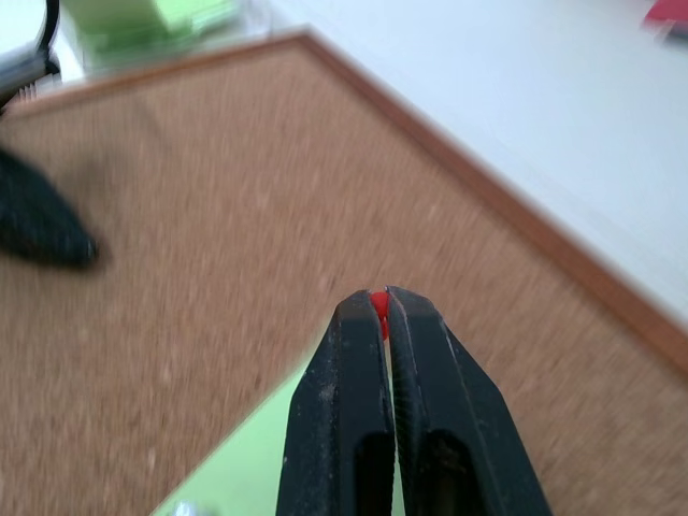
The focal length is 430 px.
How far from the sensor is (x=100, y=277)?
0.532 feet

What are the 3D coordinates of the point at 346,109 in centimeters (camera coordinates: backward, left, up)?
(-23.7, -0.5, 8.4)

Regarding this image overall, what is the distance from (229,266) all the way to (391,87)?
0.167 meters

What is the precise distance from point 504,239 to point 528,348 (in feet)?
0.161

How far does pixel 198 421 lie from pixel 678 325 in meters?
0.160

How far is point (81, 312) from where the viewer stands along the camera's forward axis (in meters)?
0.152

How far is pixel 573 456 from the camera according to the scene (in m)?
0.116

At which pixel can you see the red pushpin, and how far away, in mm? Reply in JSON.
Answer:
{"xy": [377, 303], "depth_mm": 93}

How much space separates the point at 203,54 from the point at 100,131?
0.317 feet

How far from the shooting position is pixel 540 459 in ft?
0.382

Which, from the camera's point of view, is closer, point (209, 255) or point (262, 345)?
point (262, 345)

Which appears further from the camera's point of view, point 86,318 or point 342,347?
point 86,318

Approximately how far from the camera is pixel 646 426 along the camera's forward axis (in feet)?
0.397

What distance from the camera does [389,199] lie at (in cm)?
18.7

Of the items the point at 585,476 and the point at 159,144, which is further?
the point at 159,144

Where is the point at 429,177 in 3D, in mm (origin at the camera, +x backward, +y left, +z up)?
(-196, -42, 38)

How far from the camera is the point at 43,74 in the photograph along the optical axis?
0.181 meters

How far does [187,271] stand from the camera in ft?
0.536
